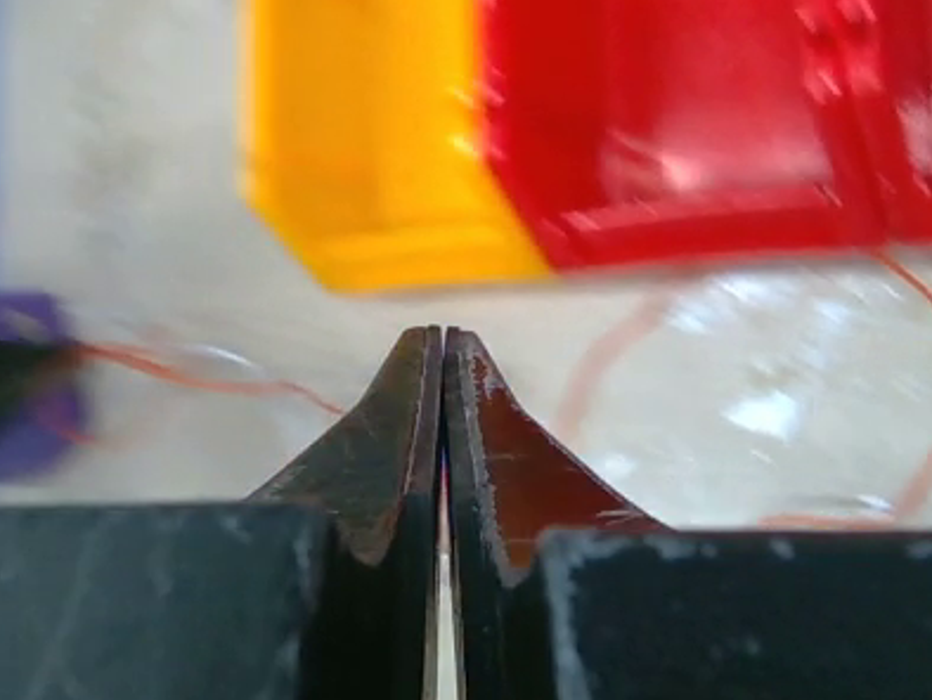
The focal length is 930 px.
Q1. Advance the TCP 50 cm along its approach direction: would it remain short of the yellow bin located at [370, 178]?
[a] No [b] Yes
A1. a

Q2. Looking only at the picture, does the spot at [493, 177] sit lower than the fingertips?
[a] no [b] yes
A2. a

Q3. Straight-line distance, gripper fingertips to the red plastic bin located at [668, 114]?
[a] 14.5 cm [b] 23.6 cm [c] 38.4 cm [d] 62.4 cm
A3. b

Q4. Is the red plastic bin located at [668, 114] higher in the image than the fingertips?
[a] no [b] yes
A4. b

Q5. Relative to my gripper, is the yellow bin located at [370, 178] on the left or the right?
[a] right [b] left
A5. b

